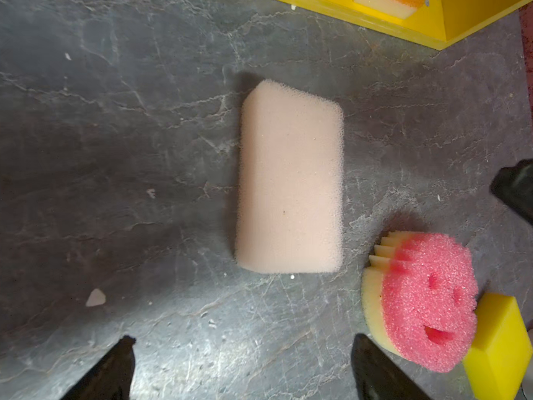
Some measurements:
In a mirrored copy of this image, which would be further left, the pale sponge at (290,181) or the round red smiley sponge at (420,286)? Format: JSON -> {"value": "the round red smiley sponge"}
Swinging the camera right or left: which one points it more at the round red smiley sponge at (420,286)? Format: JSON -> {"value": "right"}
In a top-to-bottom list of what's in the photo, would the round red smiley sponge at (420,286) be placed ahead of the pale sponge at (290,181)? Format: JSON -> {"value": "no"}
